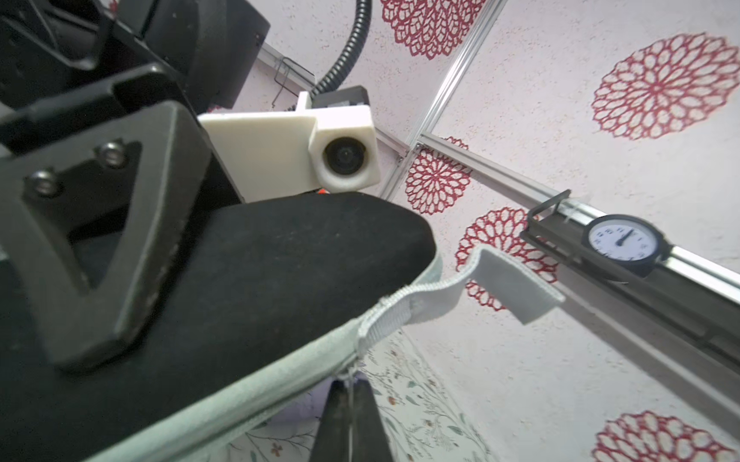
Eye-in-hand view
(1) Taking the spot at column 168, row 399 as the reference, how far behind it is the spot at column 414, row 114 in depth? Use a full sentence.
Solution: From the viewpoint, the spot at column 414, row 114 is farther than the spot at column 168, row 399 by approximately 76.7 cm.
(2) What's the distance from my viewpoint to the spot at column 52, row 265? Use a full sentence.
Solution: Relative to the camera, the spot at column 52, row 265 sits at a depth of 7.3 cm.
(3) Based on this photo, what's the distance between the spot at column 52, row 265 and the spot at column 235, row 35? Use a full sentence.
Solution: The 3D distance between the spot at column 52, row 265 and the spot at column 235, row 35 comes to 14.6 cm.
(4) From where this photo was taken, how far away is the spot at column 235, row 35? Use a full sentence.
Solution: Measured from the camera, the spot at column 235, row 35 is 16.3 cm away.
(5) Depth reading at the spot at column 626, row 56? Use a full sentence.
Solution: In camera coordinates, the spot at column 626, row 56 has a depth of 55.8 cm.
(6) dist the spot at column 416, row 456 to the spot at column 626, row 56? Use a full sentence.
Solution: The distance from the spot at column 416, row 456 to the spot at column 626, row 56 is 73.6 cm.
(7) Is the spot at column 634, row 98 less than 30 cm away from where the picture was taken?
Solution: nope
